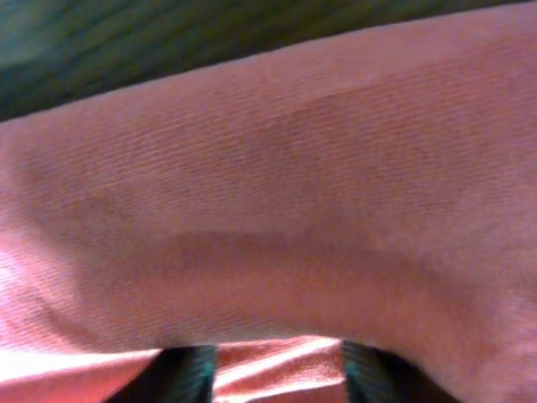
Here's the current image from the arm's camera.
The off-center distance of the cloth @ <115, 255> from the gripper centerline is 0.037 meters to the left.
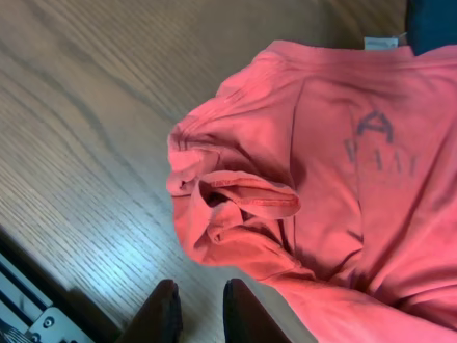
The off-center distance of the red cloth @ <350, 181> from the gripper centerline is 0.139 meters to the right.
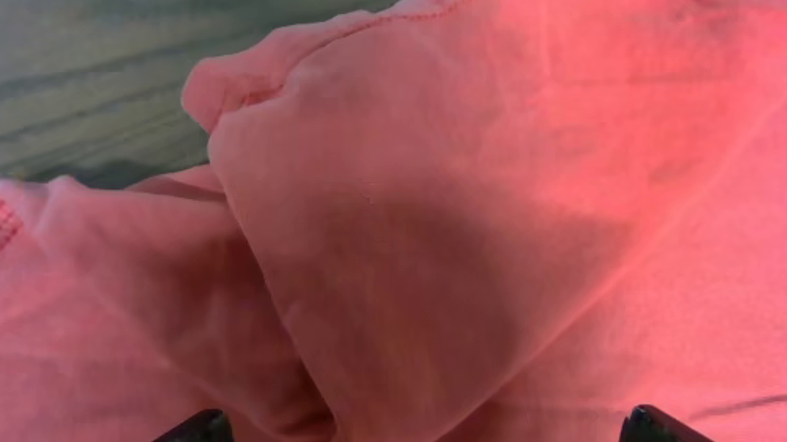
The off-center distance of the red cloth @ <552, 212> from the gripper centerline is 0.038 meters to the right.
